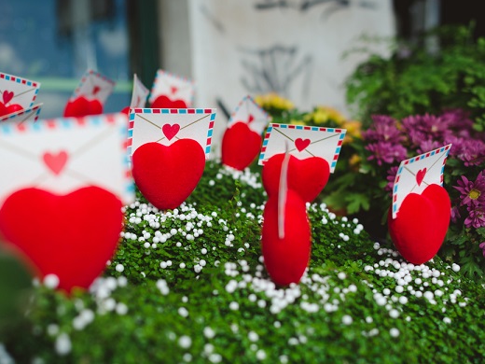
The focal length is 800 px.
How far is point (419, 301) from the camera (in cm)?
72.8
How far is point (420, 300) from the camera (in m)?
0.728
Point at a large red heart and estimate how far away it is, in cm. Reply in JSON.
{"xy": [62, 231], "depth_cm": 56.3}
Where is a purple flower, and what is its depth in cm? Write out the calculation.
Pixel: (386, 152)
Edges: (367, 149), (407, 153)
Size in the image = √((407 − 367)² + (153 − 149)²) = 40 px
Actual size ≈ 4.8 cm
Depth = focal length × actual size ÷ size in the image = 800 × 4.8 ÷ 40 = 96.0 cm
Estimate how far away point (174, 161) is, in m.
0.799
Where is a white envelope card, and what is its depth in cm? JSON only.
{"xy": [55, 157], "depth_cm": 57.7}
